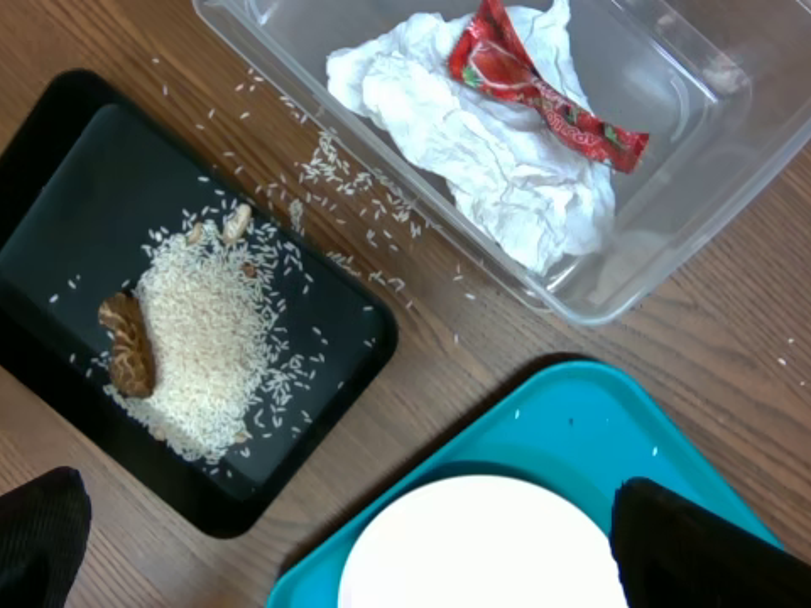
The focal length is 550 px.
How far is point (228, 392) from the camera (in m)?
0.373
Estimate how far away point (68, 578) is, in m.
0.090
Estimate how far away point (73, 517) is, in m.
0.091
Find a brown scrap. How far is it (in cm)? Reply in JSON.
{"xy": [129, 338], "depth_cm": 35.9}
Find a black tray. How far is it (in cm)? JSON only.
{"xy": [32, 220], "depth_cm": 37.9}
